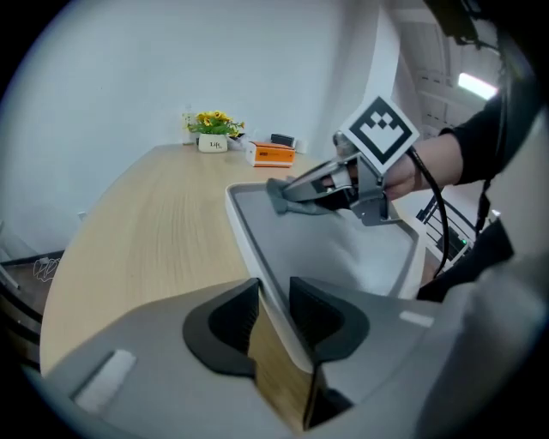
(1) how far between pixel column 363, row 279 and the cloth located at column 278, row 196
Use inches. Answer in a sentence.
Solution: It comes to 6.4 inches.
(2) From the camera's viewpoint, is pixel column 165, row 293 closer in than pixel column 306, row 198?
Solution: yep
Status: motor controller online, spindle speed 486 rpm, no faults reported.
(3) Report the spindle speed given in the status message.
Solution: 486 rpm
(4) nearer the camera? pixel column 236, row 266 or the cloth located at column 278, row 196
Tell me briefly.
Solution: Going with pixel column 236, row 266.
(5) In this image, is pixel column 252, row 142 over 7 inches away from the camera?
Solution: yep
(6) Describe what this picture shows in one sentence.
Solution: A fisheye view shows a gripper's dark jaws in front of a light wooden table, where a person's hand works another gripper device holding a grey cloth over a white-rimmed grey board, with yellow flowers and an orange box further back.
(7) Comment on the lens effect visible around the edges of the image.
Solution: The image has fisheye distortion, with dark, rounded corners.
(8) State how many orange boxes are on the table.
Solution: There is one orange box on the table.
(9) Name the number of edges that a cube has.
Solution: A cube has 12 edges.
